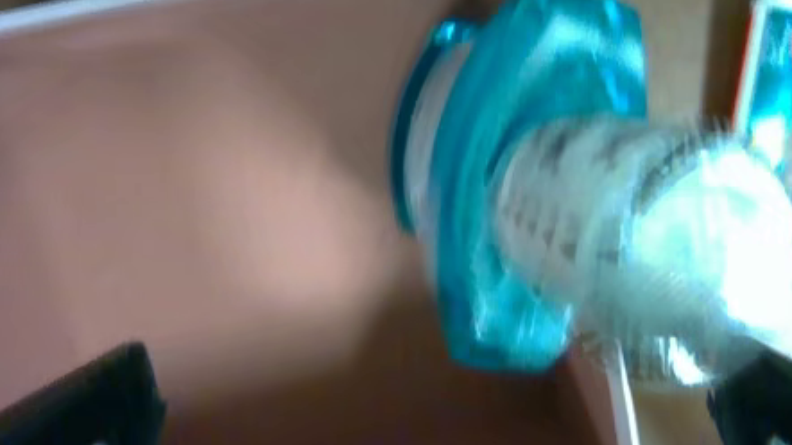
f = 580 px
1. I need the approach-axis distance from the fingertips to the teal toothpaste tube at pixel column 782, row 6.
I'd say 6.7 inches.
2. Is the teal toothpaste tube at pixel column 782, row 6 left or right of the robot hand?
Easy: right.
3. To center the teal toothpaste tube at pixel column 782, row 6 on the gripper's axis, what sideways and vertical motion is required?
It's 5.4 inches right and 1.1 inches up.
